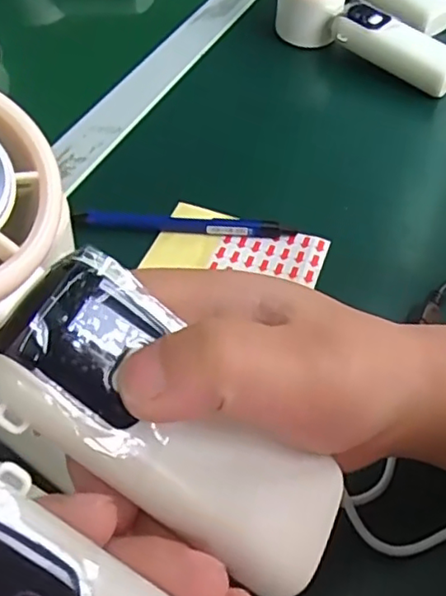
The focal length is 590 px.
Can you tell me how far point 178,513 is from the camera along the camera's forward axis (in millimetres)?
165

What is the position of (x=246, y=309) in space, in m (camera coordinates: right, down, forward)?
(0.007, 0.003, 0.173)

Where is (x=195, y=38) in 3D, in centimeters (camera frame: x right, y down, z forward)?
(-2.4, -22.3, 48.7)

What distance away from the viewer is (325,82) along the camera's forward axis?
524 millimetres

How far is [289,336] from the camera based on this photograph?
0.159m

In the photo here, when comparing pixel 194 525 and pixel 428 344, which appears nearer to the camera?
pixel 194 525

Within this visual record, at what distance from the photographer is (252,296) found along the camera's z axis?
0.175 metres

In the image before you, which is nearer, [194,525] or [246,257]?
[194,525]

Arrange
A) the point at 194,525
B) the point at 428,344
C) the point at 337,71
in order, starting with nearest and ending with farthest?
the point at 194,525 < the point at 428,344 < the point at 337,71

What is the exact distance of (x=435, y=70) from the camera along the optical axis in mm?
424

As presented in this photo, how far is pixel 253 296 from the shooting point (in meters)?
0.175

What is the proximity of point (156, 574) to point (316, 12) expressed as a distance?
43.0cm

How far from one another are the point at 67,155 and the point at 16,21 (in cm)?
31.8

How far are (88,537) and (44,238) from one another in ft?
0.227

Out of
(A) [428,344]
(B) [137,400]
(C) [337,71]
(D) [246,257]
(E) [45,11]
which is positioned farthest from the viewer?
(E) [45,11]

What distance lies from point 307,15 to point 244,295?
36.8 centimetres

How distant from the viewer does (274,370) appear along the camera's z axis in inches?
5.88

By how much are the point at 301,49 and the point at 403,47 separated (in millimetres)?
96

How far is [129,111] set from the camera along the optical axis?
43.7 centimetres

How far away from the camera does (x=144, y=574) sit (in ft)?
0.497

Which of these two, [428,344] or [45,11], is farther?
[45,11]

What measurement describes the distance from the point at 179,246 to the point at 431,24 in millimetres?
309

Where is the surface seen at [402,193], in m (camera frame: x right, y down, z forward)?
(0.166, -0.096, 0.535)
